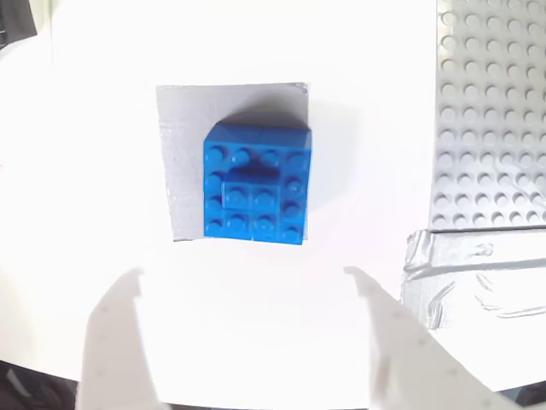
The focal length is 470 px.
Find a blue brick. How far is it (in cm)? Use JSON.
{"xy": [254, 166], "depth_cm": 14.0}
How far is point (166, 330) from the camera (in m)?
0.193
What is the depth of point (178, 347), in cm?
19.7
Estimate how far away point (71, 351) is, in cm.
20.9
